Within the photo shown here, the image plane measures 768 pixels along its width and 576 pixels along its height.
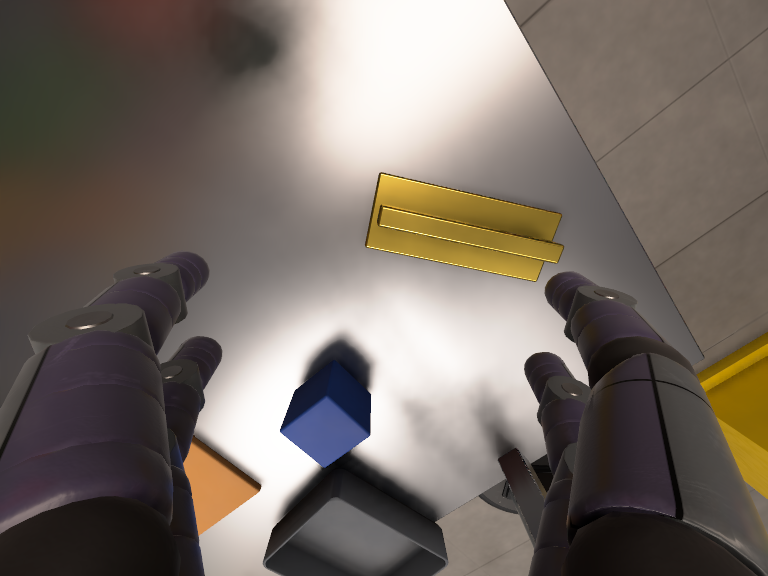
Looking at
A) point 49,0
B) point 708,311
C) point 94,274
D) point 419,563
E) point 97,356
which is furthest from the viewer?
point 708,311

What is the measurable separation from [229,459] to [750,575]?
35.7 centimetres

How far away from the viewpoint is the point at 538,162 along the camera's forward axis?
0.224 meters

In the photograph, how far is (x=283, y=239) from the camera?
236 millimetres

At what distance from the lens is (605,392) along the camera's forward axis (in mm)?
67

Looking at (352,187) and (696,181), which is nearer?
(352,187)

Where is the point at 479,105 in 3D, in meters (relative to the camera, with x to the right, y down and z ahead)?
(0.065, -0.125, 0.211)

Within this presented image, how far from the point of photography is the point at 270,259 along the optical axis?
0.240 m

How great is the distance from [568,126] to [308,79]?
18.1 centimetres

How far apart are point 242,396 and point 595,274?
1.056 ft

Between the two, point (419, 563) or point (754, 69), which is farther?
point (754, 69)

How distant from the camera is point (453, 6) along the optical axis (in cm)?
19.3

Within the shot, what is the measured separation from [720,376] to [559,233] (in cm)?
155.6

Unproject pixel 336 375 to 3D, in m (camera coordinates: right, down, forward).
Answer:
(-0.039, 0.072, 0.253)

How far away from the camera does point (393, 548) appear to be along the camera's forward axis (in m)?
0.348

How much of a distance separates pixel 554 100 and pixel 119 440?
10.77 inches

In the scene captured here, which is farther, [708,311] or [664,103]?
[708,311]

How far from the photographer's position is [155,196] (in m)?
0.223

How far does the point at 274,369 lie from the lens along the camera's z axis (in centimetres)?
27.2

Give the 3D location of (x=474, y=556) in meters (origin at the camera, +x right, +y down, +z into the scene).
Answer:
(0.453, 1.344, 1.547)

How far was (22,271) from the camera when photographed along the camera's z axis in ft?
0.776

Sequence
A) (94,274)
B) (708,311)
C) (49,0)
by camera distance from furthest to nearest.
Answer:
1. (708,311)
2. (94,274)
3. (49,0)

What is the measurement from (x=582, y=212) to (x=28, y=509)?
0.956 ft
